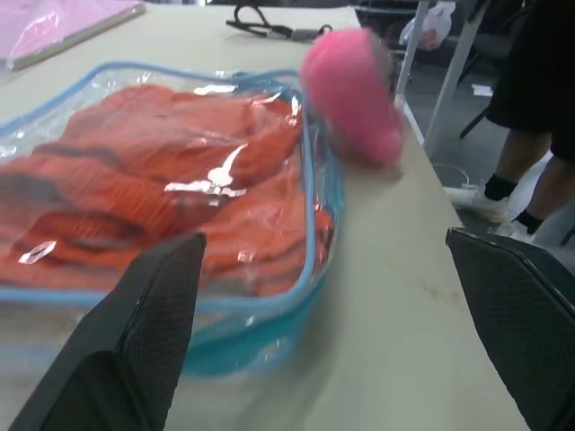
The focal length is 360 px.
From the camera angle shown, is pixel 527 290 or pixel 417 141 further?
pixel 417 141

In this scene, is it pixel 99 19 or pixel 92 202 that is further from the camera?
pixel 99 19

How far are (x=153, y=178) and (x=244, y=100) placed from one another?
103mm

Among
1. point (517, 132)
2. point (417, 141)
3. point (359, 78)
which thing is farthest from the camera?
point (517, 132)

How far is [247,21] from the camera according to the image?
0.553 metres

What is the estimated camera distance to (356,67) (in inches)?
8.48

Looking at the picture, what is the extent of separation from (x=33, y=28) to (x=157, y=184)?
18.91 inches

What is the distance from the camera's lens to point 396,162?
0.270 meters

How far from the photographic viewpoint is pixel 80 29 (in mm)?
479

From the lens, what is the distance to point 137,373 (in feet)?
0.197

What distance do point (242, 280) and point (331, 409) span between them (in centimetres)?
6.0

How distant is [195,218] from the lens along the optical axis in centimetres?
15.8

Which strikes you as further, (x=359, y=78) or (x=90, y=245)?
(x=359, y=78)

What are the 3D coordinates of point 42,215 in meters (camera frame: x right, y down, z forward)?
(-0.104, -0.001, 0.148)

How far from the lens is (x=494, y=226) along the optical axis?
1.145 m

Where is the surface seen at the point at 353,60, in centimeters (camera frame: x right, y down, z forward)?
(4.1, -9.6, 21.5)

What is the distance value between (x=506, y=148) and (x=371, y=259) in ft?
3.445

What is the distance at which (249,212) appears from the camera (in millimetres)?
162

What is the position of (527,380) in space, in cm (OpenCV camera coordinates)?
(4.8, 3.2, 6.9)

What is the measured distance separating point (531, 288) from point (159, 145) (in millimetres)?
168

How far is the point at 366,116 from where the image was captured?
0.229 metres

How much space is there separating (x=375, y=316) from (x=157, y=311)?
0.121m

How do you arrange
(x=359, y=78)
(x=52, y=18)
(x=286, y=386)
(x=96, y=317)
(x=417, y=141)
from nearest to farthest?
(x=96, y=317) → (x=286, y=386) → (x=359, y=78) → (x=417, y=141) → (x=52, y=18)
